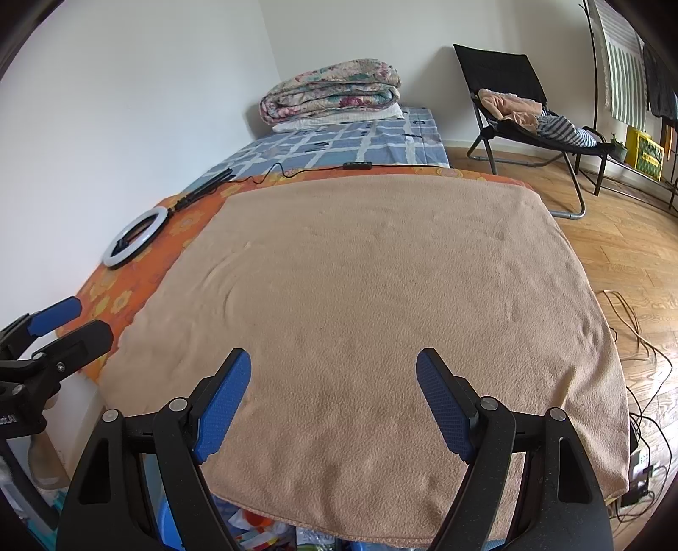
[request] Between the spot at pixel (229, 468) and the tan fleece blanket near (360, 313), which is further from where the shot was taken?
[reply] The tan fleece blanket near (360, 313).
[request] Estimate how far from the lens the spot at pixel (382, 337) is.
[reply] 24.3 cm.
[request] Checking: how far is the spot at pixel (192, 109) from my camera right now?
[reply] 83.6 cm.
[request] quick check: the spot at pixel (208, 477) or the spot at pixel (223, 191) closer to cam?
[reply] The spot at pixel (208, 477).
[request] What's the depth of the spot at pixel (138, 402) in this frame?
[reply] 22.6 cm.
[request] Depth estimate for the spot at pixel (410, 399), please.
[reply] 19.5 cm.
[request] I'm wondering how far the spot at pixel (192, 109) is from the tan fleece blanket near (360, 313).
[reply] 117.0 cm.
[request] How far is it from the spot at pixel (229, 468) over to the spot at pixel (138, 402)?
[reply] 15.6 cm.
